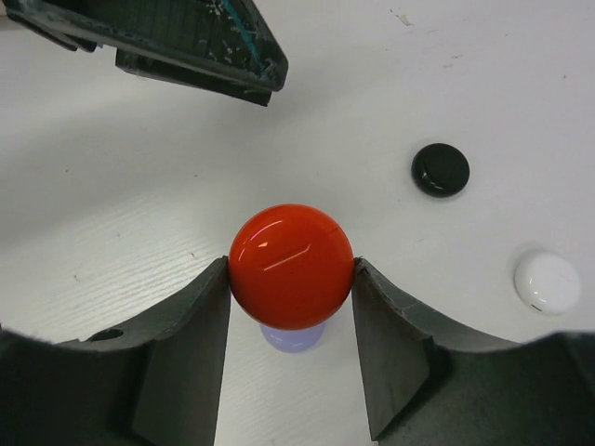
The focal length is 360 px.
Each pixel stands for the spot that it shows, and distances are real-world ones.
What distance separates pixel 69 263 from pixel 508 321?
0.352 m

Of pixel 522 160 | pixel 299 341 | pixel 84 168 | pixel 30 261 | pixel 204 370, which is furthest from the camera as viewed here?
pixel 522 160

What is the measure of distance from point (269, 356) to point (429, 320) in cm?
20.9

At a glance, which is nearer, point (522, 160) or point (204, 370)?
point (204, 370)

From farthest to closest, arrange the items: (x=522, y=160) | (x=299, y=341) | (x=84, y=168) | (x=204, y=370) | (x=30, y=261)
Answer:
(x=522, y=160) > (x=84, y=168) > (x=30, y=261) > (x=299, y=341) > (x=204, y=370)

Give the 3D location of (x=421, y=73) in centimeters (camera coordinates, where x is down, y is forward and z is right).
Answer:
(-14.8, 35.5, 12.2)

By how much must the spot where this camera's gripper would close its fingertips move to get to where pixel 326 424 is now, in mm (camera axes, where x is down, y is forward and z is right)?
(128, 112, 23)

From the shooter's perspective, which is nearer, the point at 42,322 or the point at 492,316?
the point at 42,322

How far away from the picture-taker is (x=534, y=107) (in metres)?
0.352

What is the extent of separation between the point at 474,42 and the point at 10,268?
0.470m

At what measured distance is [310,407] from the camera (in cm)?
26.4

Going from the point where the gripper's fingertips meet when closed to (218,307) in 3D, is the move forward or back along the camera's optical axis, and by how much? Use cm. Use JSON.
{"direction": "back", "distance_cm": 3.3}

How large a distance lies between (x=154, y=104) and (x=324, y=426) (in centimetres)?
30.2

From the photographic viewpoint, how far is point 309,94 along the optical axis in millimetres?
340

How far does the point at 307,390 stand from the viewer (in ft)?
0.875

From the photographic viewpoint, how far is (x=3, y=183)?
0.971ft

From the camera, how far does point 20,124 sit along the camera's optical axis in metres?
0.313

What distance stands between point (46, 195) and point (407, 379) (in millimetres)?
322

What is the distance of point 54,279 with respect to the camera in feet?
0.910

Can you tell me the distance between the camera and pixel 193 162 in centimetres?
31.2

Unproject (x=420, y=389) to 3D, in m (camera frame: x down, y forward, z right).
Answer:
(0.032, 0.070, 0.024)

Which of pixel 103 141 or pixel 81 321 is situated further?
pixel 103 141

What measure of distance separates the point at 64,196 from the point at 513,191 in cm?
38.8

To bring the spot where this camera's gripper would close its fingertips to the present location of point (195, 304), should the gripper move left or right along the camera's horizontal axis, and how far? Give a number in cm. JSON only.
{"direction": "left", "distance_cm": 2.5}

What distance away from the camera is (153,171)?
1.009 ft

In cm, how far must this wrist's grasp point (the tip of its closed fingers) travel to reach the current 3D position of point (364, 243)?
16.3

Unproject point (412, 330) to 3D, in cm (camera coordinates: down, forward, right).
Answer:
(2.3, 7.7, 2.4)
